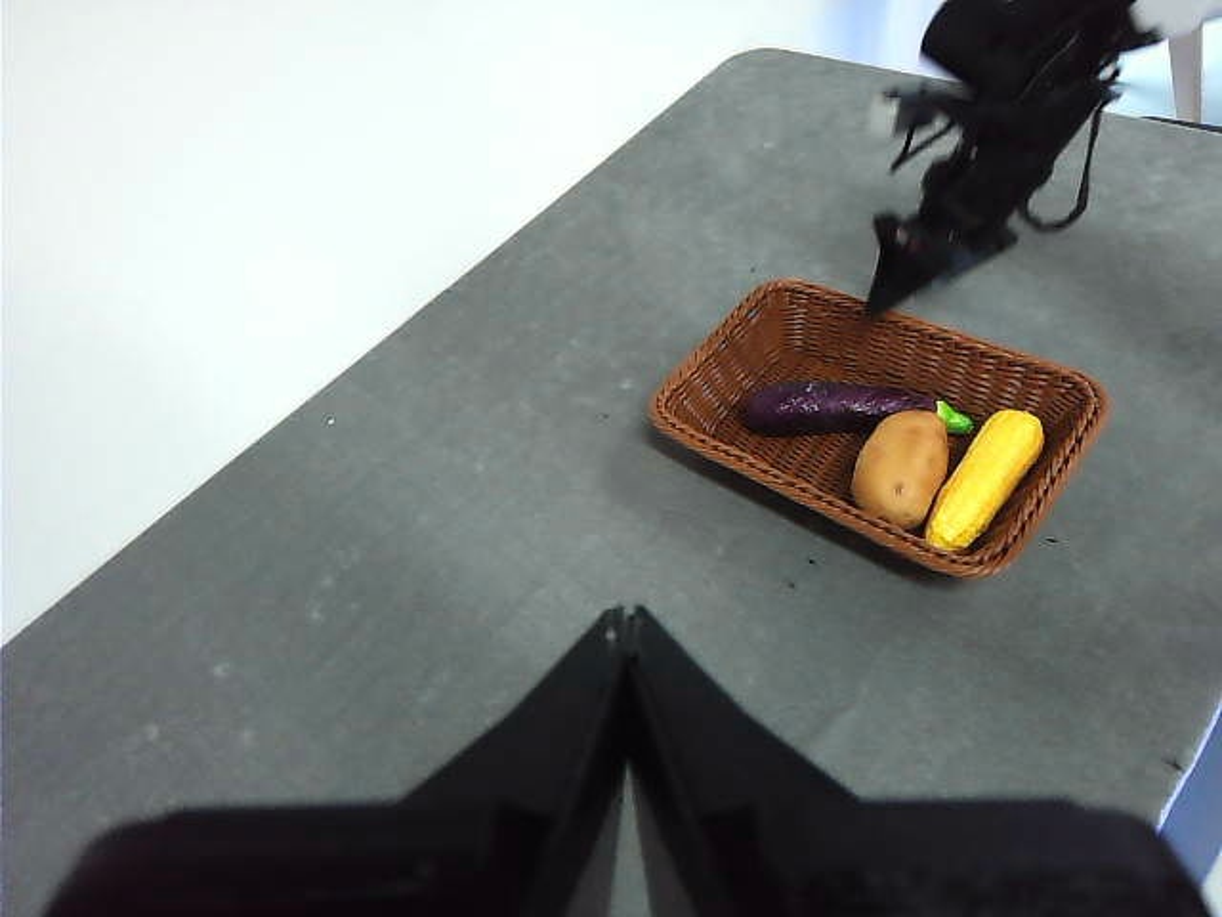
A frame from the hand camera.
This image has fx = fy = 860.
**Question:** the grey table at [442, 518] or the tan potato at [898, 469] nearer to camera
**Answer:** The tan potato, it seems.

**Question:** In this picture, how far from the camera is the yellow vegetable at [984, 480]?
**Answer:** Roughly 57.8 centimeters from the viewpoint.

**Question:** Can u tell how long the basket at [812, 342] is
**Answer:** 28.7 centimeters or so.

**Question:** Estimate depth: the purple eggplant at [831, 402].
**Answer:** The depth is 66.1 centimeters.

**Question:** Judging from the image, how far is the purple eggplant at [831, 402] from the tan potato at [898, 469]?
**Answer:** I get 9.3 centimeters.

